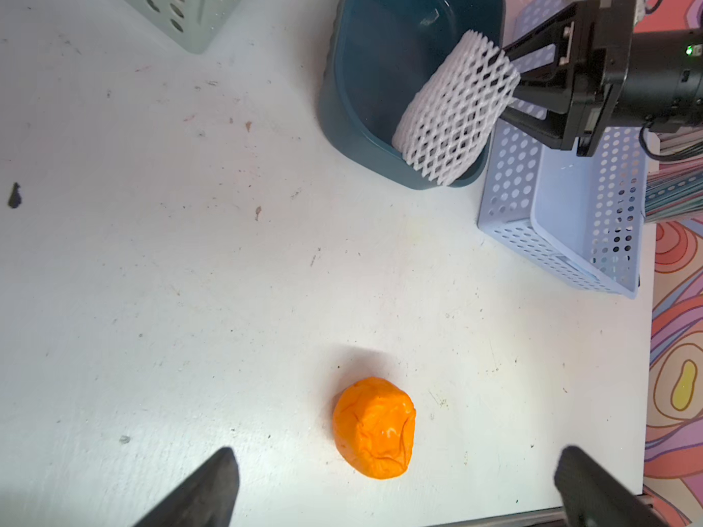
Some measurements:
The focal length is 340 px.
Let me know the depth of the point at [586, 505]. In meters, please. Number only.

0.073

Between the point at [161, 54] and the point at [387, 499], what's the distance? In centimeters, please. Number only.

38.5

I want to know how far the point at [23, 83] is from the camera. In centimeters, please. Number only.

22.7

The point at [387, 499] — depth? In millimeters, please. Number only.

315

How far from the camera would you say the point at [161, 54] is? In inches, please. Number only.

10.2

